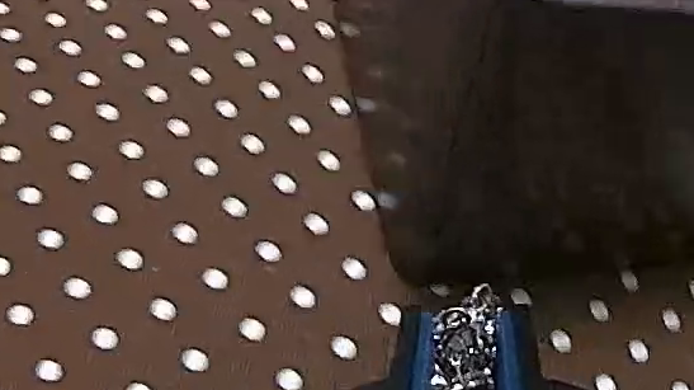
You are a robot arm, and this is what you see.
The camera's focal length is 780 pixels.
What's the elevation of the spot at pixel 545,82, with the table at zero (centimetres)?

Relative to the table, the height of the spot at pixel 545,82 is 5.3 cm.

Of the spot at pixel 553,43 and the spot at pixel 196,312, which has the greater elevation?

The one that's higher is the spot at pixel 553,43.

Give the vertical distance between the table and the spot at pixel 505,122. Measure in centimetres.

The spot at pixel 505,122 is 4.5 cm above the table.

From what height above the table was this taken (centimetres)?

The lens's height over the table is 12.2 cm.

